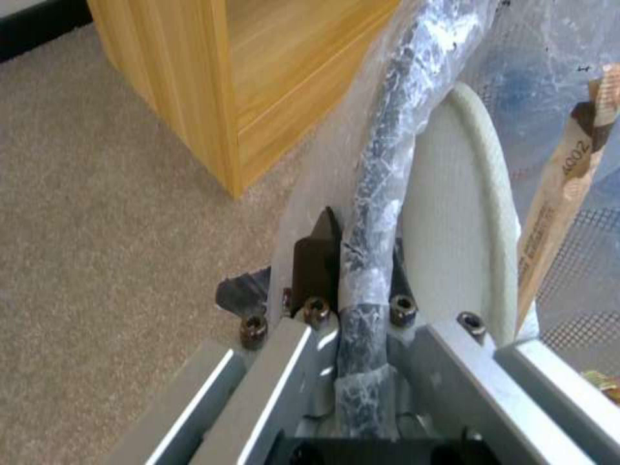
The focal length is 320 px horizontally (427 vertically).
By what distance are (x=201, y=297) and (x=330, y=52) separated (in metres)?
0.360

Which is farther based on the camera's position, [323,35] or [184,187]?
[323,35]

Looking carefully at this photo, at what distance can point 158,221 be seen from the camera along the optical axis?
18.35 inches

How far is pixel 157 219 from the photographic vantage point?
0.467 meters

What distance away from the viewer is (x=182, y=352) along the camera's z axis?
1.260ft

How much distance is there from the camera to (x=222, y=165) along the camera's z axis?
47.2 centimetres

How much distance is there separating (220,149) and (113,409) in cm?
27.4

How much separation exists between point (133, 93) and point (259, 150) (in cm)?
28.5

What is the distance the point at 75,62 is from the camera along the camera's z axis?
0.607 m

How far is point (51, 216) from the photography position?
1.481 ft

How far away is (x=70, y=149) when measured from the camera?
0.511 meters

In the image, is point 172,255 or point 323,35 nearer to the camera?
point 172,255

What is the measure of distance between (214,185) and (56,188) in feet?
0.761

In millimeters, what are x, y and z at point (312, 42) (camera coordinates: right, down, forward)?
(7, -244, 541)

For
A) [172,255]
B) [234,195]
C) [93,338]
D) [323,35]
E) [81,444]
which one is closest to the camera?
[81,444]

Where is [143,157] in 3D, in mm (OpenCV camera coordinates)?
(-271, -92, 518)

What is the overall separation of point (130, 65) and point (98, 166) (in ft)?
0.494

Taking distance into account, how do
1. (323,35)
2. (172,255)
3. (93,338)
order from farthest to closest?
1. (323,35)
2. (172,255)
3. (93,338)

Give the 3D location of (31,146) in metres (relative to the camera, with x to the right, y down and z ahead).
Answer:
(-0.445, -0.103, 0.506)

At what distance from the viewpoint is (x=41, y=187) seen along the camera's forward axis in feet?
1.547

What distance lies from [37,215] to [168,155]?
0.189 m

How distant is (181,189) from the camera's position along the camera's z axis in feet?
1.629

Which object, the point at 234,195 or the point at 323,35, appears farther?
the point at 323,35
